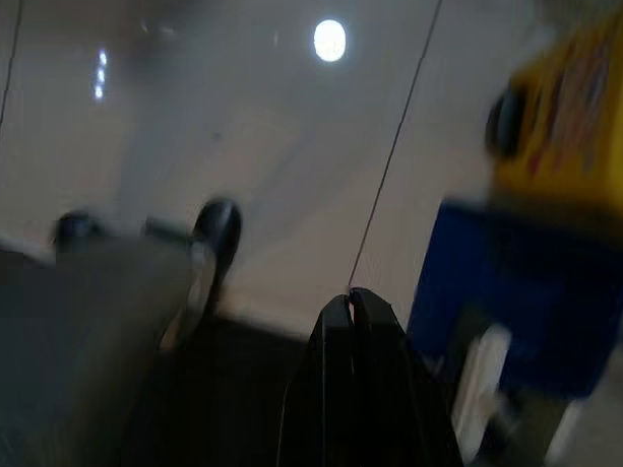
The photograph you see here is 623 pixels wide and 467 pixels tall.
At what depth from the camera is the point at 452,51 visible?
2.060 ft

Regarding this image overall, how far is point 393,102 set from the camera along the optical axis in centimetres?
64.0

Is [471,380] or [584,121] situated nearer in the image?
[584,121]

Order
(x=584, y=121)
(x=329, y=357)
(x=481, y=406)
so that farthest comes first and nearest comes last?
(x=481, y=406) > (x=584, y=121) > (x=329, y=357)

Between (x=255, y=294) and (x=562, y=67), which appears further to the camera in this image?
(x=255, y=294)

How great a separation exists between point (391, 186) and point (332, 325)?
0.592 metres

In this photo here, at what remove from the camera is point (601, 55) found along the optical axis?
0.431 meters

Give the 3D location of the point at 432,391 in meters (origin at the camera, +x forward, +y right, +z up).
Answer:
(0.073, 0.022, -0.028)

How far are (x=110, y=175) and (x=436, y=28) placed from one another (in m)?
0.553

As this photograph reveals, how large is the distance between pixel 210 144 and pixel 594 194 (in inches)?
20.01

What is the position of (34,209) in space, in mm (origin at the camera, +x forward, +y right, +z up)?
(651, -437, 38)

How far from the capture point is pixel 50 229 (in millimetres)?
656

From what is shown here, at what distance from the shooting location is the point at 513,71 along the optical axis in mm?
630

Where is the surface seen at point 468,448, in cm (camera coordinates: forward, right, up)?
(60.8, 23.3, -32.0)

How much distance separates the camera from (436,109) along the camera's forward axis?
64.1 centimetres

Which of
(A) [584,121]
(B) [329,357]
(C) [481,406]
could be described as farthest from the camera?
(C) [481,406]

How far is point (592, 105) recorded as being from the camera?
0.432 metres

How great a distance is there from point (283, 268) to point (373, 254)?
0.149 m

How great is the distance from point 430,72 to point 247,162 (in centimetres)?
31.7

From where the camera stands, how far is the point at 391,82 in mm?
636

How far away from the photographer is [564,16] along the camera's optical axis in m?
0.611

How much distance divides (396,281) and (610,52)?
1.336ft

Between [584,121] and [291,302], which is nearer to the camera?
[584,121]
